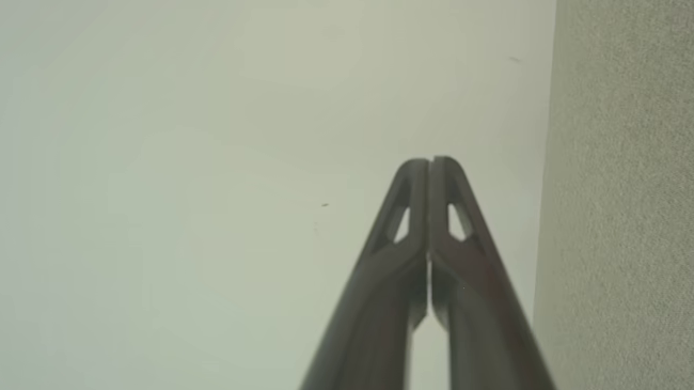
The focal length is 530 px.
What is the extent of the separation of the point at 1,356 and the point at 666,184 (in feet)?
2.73

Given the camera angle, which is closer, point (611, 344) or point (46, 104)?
point (611, 344)

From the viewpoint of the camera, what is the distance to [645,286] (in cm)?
24.7

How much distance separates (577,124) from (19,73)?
0.57 m

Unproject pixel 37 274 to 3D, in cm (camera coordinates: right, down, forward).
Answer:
(-36.7, 9.4, 71.9)

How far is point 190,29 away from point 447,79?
0.29 meters

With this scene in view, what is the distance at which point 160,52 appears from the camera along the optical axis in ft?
2.02

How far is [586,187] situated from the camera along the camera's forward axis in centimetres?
33.1

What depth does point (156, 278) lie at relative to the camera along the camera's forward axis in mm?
711

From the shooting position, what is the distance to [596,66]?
31.2 cm

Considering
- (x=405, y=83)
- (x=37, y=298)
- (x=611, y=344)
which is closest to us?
(x=611, y=344)

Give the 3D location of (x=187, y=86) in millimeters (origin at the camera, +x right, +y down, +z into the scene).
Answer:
(-176, -124, 631)

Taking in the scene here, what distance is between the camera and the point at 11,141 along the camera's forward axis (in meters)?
0.65

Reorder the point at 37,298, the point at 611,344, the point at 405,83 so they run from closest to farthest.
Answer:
the point at 611,344 → the point at 405,83 → the point at 37,298

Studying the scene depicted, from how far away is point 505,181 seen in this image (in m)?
0.64

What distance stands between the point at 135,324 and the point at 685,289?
68.5 centimetres

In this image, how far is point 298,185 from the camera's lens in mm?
673

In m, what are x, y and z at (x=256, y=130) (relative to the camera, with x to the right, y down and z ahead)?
(-0.103, -0.077, 0.647)

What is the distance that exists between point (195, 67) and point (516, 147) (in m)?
0.38

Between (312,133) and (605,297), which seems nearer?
(605,297)

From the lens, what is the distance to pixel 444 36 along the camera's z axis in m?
0.57

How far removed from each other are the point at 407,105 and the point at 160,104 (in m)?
0.28

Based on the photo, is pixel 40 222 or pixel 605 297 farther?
pixel 40 222
